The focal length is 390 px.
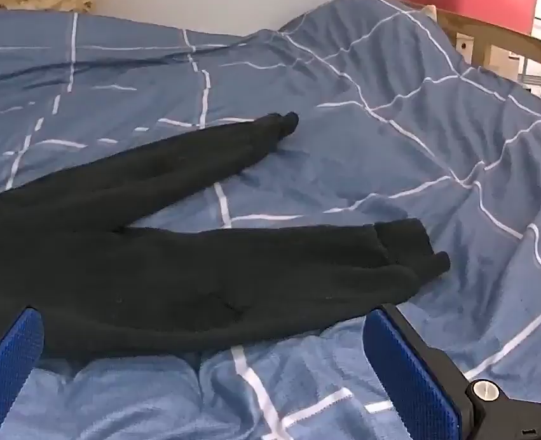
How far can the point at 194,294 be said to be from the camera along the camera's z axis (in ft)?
1.08

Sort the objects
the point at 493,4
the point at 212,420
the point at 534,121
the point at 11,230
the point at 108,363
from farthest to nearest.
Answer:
1. the point at 493,4
2. the point at 534,121
3. the point at 11,230
4. the point at 108,363
5. the point at 212,420

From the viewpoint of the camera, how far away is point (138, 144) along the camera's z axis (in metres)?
0.57

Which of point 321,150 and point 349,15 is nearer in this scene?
point 321,150

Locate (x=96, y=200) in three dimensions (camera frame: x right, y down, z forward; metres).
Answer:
(-0.195, -0.020, 0.411)

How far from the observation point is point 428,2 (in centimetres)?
116.5

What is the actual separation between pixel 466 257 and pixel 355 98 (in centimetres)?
46.6

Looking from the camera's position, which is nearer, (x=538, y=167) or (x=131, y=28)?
(x=538, y=167)

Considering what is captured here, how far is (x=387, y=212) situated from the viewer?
0.43 m

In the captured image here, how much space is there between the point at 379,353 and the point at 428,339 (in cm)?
20.5

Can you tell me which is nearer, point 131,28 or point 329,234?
point 329,234

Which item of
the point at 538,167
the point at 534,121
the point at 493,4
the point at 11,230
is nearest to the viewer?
the point at 11,230

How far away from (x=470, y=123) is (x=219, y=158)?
466 mm

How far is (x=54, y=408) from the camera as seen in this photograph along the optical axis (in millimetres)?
224

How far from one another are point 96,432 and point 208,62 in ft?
3.06

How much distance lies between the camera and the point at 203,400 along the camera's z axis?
25.4 cm

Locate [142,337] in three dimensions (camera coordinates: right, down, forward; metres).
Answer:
(-0.093, 0.090, 0.275)

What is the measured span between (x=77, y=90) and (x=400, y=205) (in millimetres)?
702

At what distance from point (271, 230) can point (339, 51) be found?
0.74m

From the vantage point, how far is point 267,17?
123.6cm

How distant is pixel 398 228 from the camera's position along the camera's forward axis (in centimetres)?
37.3

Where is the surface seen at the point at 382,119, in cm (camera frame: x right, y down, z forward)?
(20.7, -17.6, 67.8)

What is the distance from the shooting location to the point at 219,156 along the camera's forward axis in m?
0.54
